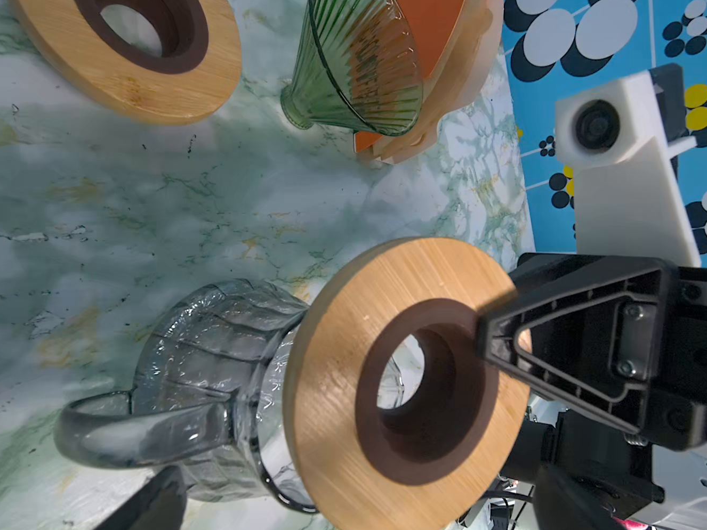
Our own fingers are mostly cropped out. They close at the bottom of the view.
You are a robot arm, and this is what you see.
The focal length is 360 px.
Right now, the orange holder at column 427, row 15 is 289 mm from the gripper tips.
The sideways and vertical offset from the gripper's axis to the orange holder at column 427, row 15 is 55 mm to the right and 130 mm up.
